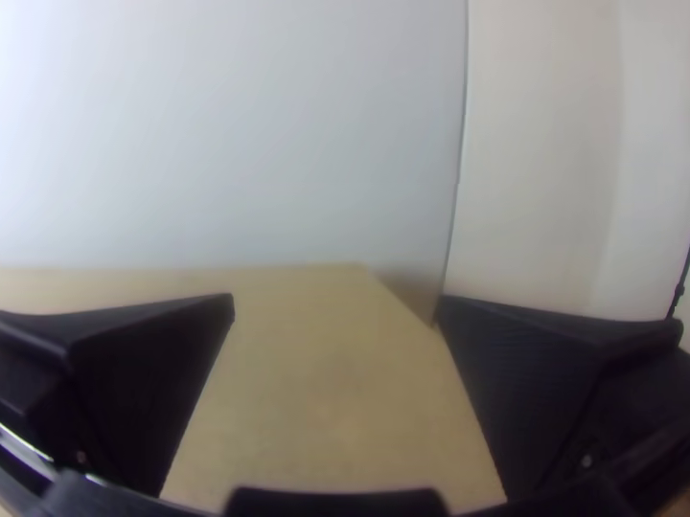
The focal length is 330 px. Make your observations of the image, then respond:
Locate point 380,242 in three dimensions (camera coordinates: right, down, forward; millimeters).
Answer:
(83, -36, 759)

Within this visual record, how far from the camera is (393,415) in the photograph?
0.27 m

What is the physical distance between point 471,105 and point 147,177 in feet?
2.48

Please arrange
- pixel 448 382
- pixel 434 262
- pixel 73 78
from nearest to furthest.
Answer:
pixel 448 382
pixel 73 78
pixel 434 262

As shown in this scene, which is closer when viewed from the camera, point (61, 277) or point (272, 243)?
point (61, 277)

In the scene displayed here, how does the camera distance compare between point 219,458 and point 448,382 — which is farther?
point 448,382

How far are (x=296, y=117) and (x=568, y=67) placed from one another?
93.6 centimetres

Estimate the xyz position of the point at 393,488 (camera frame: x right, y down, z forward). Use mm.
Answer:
(36, 172, 198)

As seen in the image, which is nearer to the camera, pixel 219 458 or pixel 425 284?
pixel 219 458

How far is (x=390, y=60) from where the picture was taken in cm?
61.3

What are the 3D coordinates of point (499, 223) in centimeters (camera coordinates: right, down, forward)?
(44.2, -9.1, 86.5)

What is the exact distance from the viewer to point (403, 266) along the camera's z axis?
2.638 feet

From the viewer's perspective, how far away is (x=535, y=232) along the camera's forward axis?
0.93 metres

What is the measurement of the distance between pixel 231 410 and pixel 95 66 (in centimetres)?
65.4

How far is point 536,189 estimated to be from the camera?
0.87 meters

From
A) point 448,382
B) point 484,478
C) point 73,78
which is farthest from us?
point 73,78

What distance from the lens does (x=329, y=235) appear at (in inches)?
27.95

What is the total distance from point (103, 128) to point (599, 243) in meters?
1.73

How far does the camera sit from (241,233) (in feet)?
2.12

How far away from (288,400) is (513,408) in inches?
9.90

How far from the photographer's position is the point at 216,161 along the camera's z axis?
57.9 cm

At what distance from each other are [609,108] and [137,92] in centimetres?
155.9

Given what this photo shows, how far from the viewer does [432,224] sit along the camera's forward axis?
79.0 centimetres
